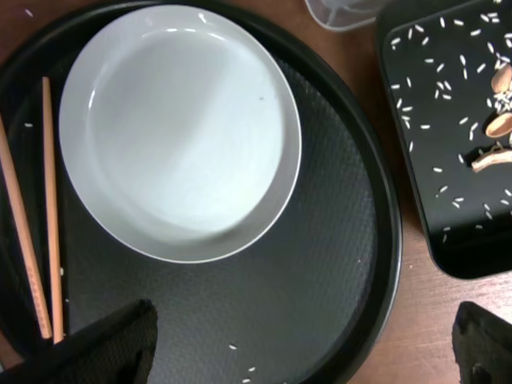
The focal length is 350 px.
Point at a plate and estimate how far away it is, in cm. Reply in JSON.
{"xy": [181, 131], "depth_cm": 27.2}
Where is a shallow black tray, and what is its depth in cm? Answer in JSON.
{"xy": [480, 252], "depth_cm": 25.6}
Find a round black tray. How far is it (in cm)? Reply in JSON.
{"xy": [290, 300], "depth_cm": 28.7}
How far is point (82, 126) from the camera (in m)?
0.269
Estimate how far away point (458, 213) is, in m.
0.260
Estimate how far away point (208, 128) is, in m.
0.269
